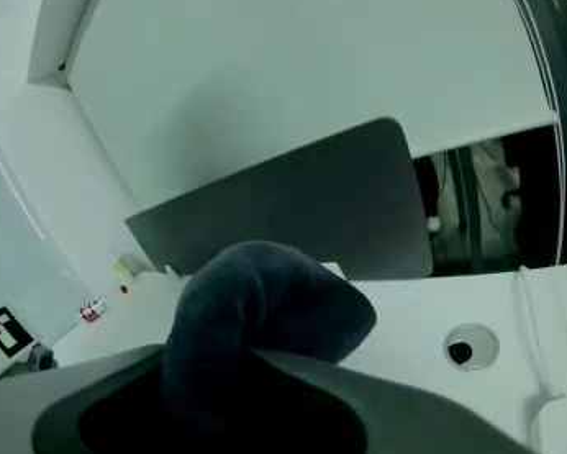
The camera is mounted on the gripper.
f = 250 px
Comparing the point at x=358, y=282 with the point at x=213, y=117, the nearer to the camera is the point at x=358, y=282.
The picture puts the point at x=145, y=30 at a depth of 466 mm.
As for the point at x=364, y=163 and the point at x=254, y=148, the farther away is the point at x=254, y=148.
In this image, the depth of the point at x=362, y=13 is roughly 337 mm.
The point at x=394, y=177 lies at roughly 297 mm from the camera.
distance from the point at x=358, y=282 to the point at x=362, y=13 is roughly 441 mm
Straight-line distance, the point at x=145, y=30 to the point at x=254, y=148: 436 mm.
